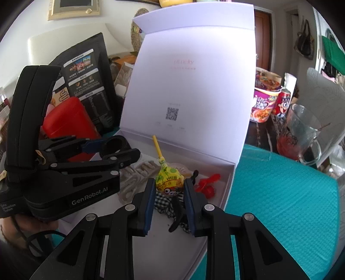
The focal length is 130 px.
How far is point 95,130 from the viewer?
0.25 metres

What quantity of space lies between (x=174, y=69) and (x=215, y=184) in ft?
0.64

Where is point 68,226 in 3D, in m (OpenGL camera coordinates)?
(-0.186, -0.146, -0.159)

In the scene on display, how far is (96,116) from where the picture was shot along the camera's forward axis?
11.34 inches

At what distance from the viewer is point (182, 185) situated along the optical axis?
0.352 ft

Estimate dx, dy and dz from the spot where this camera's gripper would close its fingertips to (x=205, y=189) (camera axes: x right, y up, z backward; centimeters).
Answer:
(5.1, -2.5, -4.9)

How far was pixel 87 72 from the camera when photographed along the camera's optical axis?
0.23 m

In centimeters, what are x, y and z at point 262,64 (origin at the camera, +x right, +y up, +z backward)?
(238.7, 211.1, -228.6)

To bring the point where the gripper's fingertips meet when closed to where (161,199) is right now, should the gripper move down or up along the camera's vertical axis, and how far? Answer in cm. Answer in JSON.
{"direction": "down", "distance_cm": 3.7}

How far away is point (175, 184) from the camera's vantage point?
10.5 centimetres

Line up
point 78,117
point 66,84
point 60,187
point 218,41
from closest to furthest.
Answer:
point 60,187 < point 218,41 < point 78,117 < point 66,84

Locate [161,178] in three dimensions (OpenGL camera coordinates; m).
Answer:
(-0.007, -0.026, -0.109)

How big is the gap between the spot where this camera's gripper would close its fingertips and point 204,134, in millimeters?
84

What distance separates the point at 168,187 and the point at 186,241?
10.8 cm

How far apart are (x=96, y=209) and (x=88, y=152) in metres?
0.12

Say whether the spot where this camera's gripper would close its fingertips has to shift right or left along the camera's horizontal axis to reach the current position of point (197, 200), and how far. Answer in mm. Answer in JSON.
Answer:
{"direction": "right", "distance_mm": 18}

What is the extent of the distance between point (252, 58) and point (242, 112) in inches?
3.36

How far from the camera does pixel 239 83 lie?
5.69 inches

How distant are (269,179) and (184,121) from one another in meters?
0.18

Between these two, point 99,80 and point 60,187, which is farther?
point 99,80

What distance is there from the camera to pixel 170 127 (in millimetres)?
197

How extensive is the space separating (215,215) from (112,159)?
0.340 feet

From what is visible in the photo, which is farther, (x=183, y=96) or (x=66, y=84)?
(x=66, y=84)

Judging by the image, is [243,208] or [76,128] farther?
[76,128]

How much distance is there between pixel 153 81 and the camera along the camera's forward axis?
20.5cm

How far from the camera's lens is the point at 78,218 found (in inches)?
7.05

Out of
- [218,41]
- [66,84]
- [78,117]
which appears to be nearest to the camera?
[218,41]
